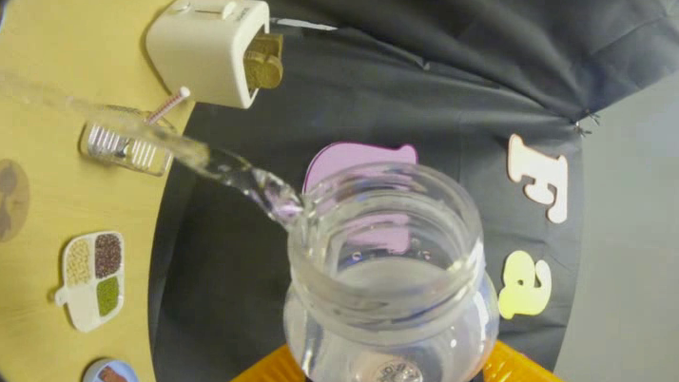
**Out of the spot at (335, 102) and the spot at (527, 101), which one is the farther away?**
The spot at (527, 101).

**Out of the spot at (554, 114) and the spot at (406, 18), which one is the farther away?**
The spot at (554, 114).

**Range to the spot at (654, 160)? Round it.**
32 inches.

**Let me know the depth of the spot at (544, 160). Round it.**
38 inches.

